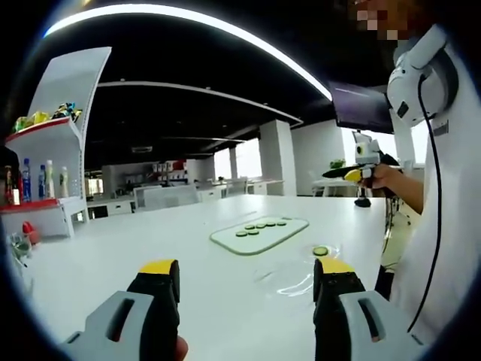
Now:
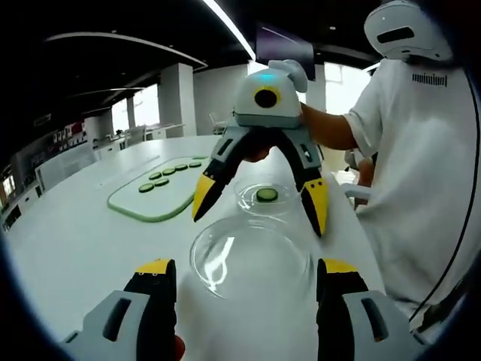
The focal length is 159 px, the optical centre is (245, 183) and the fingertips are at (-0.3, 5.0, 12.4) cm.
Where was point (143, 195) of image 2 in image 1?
[238, 238]
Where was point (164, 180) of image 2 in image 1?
[256, 231]
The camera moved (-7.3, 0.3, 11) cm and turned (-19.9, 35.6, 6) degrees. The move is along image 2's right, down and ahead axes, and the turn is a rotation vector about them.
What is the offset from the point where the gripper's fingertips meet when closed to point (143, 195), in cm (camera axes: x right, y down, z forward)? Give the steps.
In image 1: (238, 238)
Lens distortion: too large to triangulate
Depth ≈ 24.5 cm
Right of the camera ≈ -18.5 cm
Down from the camera ≈ 2.3 cm
From the fingertips = (right, down, depth) - fingertips = (-18.5, 2.3, 24.5) - (-0.3, 5.0, 12.4) = (-18.2, -2.7, 12.1) cm
Between the fingers? no
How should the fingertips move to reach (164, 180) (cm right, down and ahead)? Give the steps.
In image 1: (256, 231)
Lens distortion: too large to triangulate
Depth ≈ 30.0 cm
Right of the camera ≈ -16.7 cm
Down from the camera ≈ -0.6 cm
From the fingertips = (right, down, depth) - fingertips = (-16.7, -0.6, 30.0) - (-0.3, 5.0, 12.4) = (-16.4, -5.6, 17.6) cm
Between the fingers? no
